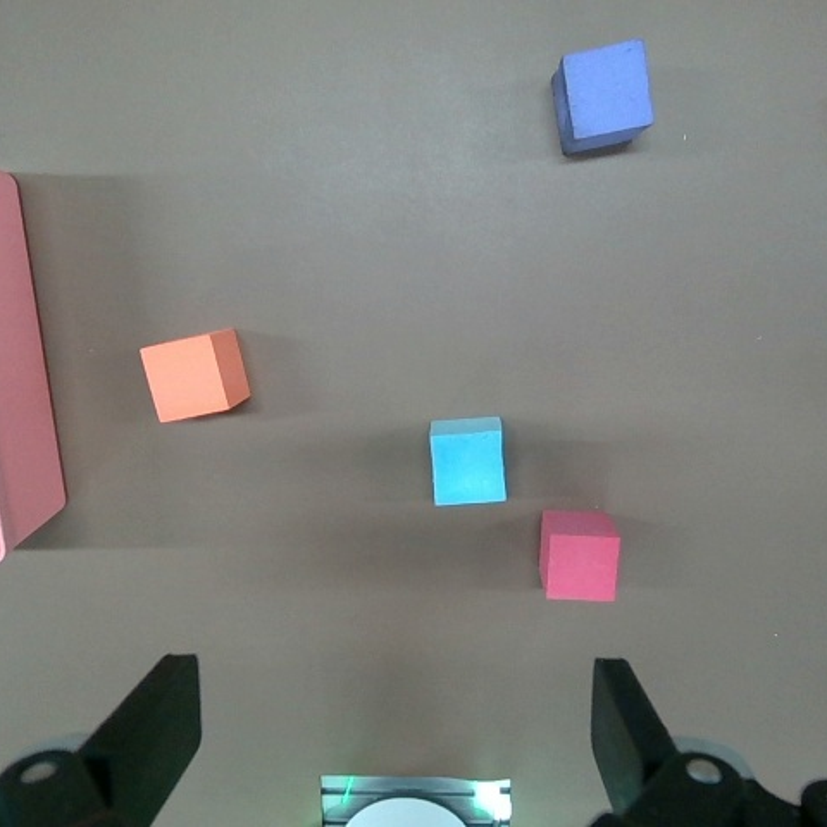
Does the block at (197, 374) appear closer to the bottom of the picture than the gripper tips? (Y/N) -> N.
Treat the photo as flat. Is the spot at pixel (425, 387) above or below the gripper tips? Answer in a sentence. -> In the photo, the spot at pixel (425, 387) is above the gripper tips.
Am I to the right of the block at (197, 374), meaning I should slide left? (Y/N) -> Y
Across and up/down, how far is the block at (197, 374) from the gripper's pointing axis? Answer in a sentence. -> It's 184 mm to the left and 67 mm up in the gripper's frame.
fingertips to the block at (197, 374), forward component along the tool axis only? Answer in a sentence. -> In the gripper's forward direction, the gap from the tips to the block at (197, 374) measures 373 mm.
